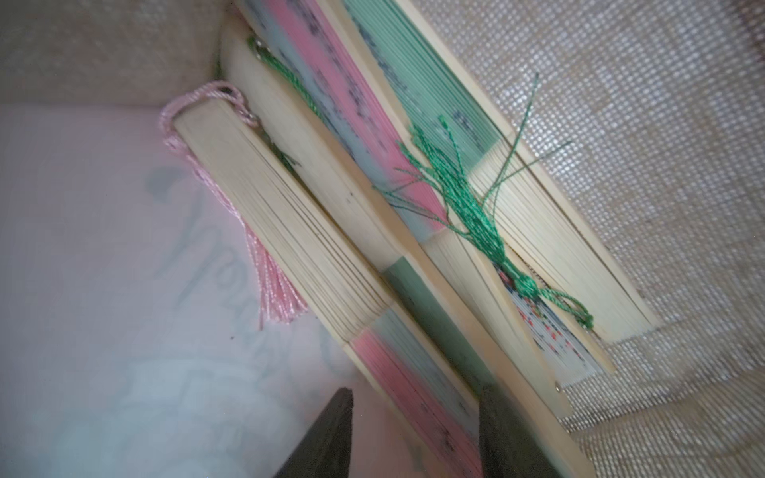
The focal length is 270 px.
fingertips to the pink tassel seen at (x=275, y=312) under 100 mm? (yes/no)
Yes
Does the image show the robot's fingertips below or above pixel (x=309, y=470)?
Above
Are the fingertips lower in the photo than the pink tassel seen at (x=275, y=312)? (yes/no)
Yes
